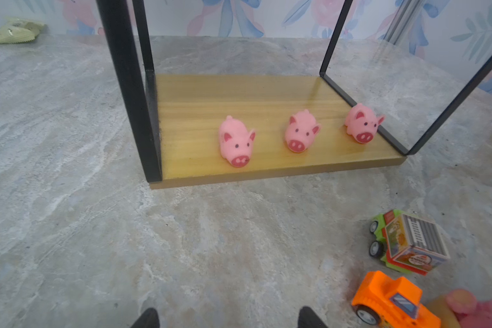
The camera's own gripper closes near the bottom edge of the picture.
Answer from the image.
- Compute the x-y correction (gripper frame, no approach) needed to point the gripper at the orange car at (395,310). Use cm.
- Right: 10.4 cm, then down: 3.2 cm.
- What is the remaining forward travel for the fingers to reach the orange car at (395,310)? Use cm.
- Approx. 2.6 cm.
